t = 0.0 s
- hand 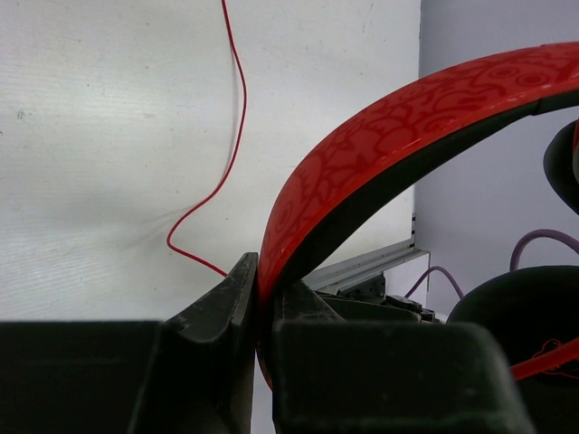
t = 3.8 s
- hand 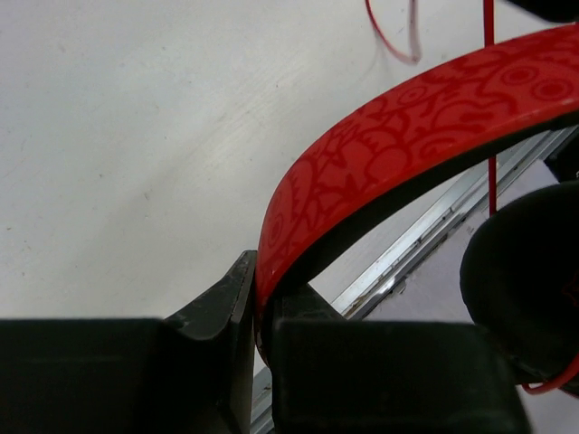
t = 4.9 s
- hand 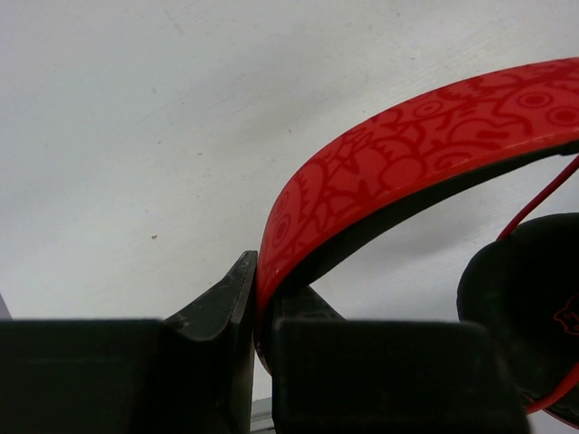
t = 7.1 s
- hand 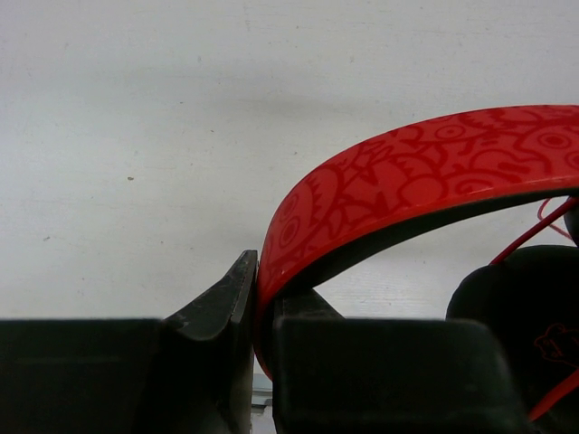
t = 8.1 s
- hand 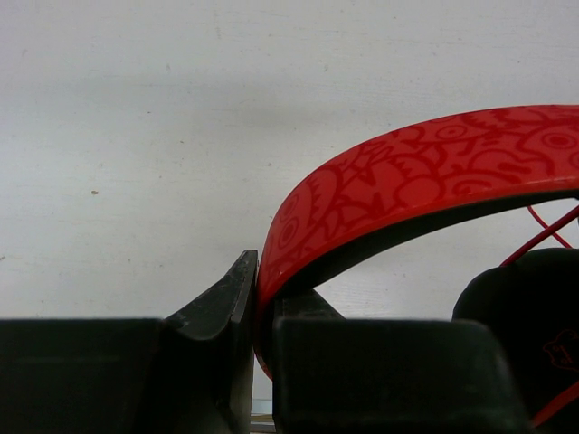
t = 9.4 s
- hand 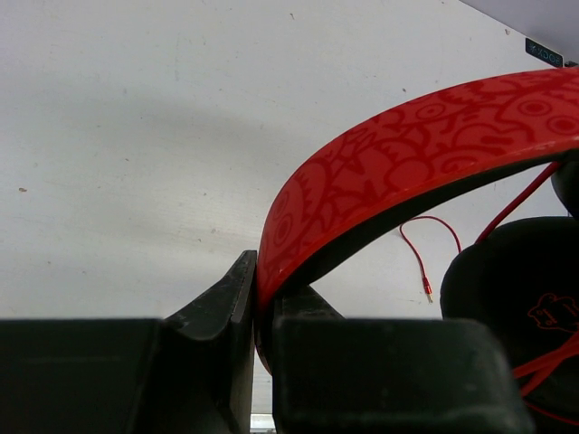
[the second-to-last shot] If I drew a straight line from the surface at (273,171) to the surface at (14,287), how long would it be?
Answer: 29.9 cm
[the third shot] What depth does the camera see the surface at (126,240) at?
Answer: 39.7 cm
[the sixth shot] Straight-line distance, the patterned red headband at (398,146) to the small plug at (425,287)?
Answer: 48.9 cm
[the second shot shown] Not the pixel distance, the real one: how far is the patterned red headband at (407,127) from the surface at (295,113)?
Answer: 28.0 cm
